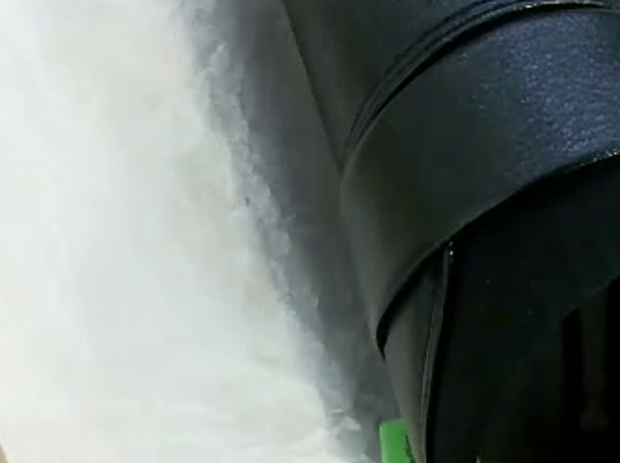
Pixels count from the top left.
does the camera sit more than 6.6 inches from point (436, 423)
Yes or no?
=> no
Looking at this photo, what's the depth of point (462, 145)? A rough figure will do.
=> 3 inches
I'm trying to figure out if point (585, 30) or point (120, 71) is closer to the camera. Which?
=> point (585, 30)
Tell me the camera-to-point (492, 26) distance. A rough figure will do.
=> 3 inches
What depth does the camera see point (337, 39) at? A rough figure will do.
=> 4 inches
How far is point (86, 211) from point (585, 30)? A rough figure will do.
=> 5 inches
